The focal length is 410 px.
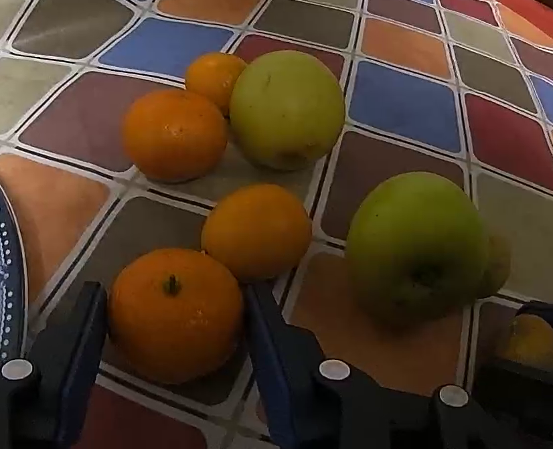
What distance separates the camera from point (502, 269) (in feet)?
0.463

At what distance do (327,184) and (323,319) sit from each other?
0.209ft

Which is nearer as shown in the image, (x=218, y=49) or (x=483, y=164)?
(x=483, y=164)

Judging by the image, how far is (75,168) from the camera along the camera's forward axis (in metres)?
0.166

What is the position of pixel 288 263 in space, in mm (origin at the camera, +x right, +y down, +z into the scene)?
(4, 13, 140)

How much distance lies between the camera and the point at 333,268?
156 millimetres

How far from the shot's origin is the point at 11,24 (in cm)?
21.0

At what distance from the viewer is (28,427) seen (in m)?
0.059

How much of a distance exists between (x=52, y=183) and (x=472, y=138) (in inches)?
8.84

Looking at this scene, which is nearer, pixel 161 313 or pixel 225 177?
pixel 161 313

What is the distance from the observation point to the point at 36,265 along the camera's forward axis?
5.32 inches

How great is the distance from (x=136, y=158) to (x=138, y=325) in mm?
77

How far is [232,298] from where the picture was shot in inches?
4.42

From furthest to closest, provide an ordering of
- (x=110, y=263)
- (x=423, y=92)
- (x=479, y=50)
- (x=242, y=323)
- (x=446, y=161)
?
(x=479, y=50) → (x=423, y=92) → (x=446, y=161) → (x=110, y=263) → (x=242, y=323)

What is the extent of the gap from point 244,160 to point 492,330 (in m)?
0.131

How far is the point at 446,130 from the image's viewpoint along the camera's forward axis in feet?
0.721

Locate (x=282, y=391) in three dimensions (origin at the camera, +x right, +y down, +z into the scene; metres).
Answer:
(0.003, 0.035, 0.081)

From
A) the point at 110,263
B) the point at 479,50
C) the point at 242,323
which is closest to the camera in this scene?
the point at 242,323

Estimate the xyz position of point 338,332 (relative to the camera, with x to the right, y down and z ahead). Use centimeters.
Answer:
(2.3, 3.8, 14.0)

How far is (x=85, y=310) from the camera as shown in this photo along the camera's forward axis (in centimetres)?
9.5

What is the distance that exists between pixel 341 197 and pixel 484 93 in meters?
0.162

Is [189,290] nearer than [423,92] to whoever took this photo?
Yes

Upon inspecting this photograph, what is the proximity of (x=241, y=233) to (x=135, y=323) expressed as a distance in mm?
46
